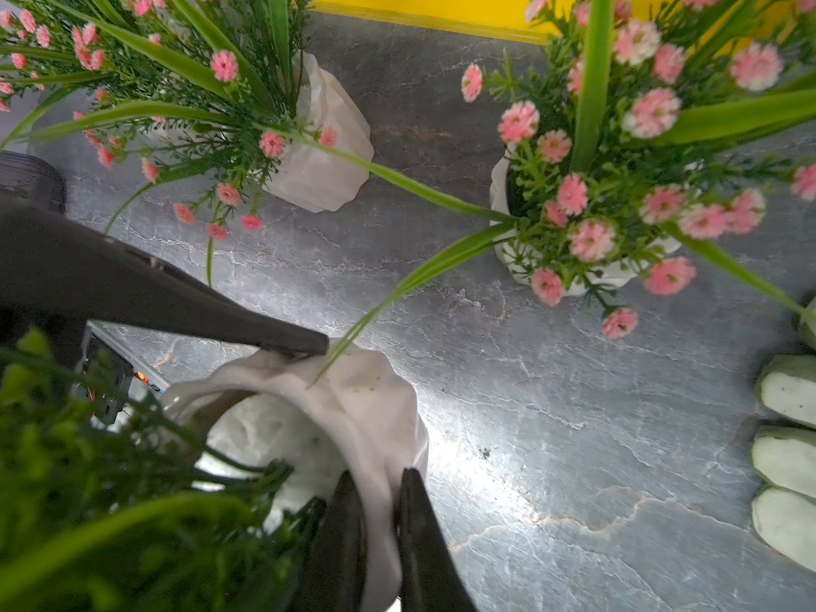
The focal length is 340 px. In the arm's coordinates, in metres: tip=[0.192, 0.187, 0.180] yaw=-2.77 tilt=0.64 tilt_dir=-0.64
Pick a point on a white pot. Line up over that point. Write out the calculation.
White pot: pixel (352, 413)
Spot straight below the gripper: (461, 388)
Error right in the picture ~ -0.004 m
Error up in the picture ~ 0.022 m (measured parallel to the ground, though from here the point appears below the landing spot)
Picture right, in the arm's axes = (cos(yaw), sin(yaw)) = (cos(-2.77), sin(-2.77)) = (-0.932, -0.363)
Picture up, in the arm's axes = (-sin(yaw), cos(yaw)) = (0.363, -0.932)
Move = error right * picture right + error up * picture up = -0.004 * (-0.932, -0.363) + 0.022 * (0.363, -0.932) = (0.012, -0.019) m
Goal = tip + move = (0.192, 0.187) + (0.012, -0.019) = (0.204, 0.168) m
Distance to move = sqrt(0.012**2 + (-0.019)**2) = 0.022 m
Lined up before moving (within 0.02 m)? 0.022 >= 0.02, so no
